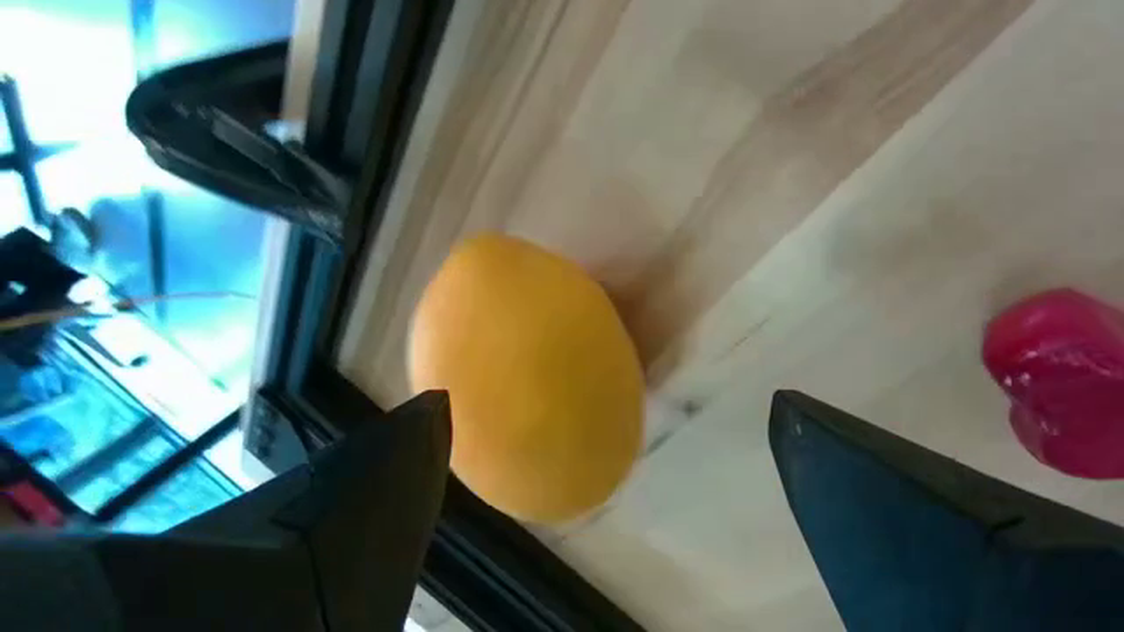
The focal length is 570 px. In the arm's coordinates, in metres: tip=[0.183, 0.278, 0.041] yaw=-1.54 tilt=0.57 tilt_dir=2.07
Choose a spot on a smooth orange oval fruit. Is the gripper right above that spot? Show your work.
Smooth orange oval fruit: pixel (529, 376)
Going straight down, the gripper lands at: (691, 315)
Error right in the picture: about -0.025 m
Error up in the picture: about -0.005 m
Picture right, in the arm's axes = (cos(yaw), sin(yaw)) = (cos(-1.54), sin(-1.54)) = (0.031, -1.000)
Picture up, in the arm's axes = (-sin(yaw), cos(yaw)) = (1.000, 0.031)
Move = error right * picture right + error up * picture up = -0.025 * (0.031, -1.000) + (-0.005) * (1.000, 0.031) = (-0.006, 0.025) m
New position = tip + move = (0.183, 0.278) + (-0.006, 0.025) = (0.177, 0.303) m
Length of the move = sqrt((-0.006)^2 + 0.025^2) = 0.026 m
Lined up (within 0.02 m)? 0.026 >= 0.02, so no
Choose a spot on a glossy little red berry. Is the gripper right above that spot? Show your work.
Glossy little red berry: pixel (1063, 404)
Going straight down, the gripper lands at: (691, 315)
Error right in the picture: about 0.067 m
Error up in the picture: about 0.015 m, ignoring height (the point only appears below the landing spot because of the viewpoint)
Picture right, in the arm's axes = (cos(yaw), sin(yaw)) = (cos(-1.54), sin(-1.54)) = (0.031, -1.000)
Picture up, in the arm's axes = (-sin(yaw), cos(yaw)) = (1.000, 0.031)
Move = error right * picture right + error up * picture up = 0.067 * (0.031, -1.000) + 0.015 * (1.000, 0.031) = (0.017, -0.067) m
New position = tip + move = (0.183, 0.278) + (0.017, -0.067) = (0.200, 0.211) m
Length of the move = sqrt(0.017^2 + (-0.067)^2) = 0.069 m
Lined up (within 0.02 m)? 0.069 >= 0.02, so no
